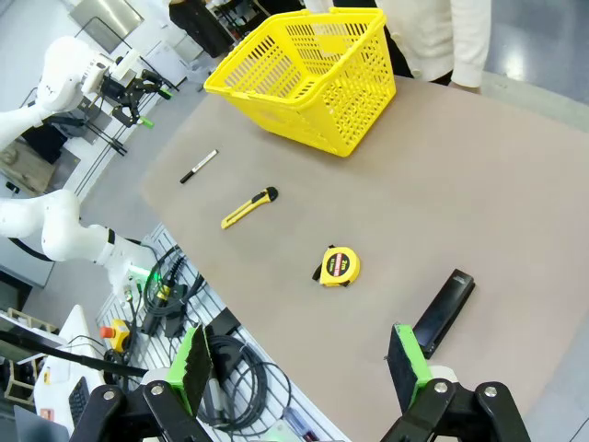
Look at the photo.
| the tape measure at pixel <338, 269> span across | 0.06 m |
